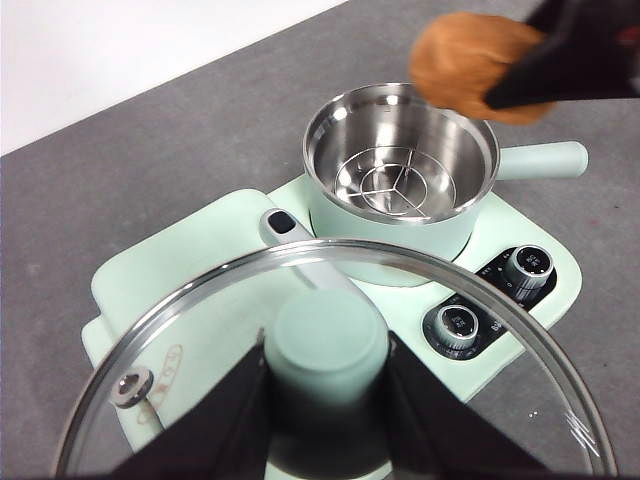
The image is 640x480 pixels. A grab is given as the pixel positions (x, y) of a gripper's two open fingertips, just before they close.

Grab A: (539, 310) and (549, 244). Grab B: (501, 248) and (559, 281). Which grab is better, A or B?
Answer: B

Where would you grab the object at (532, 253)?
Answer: [[498, 248], [556, 292]]

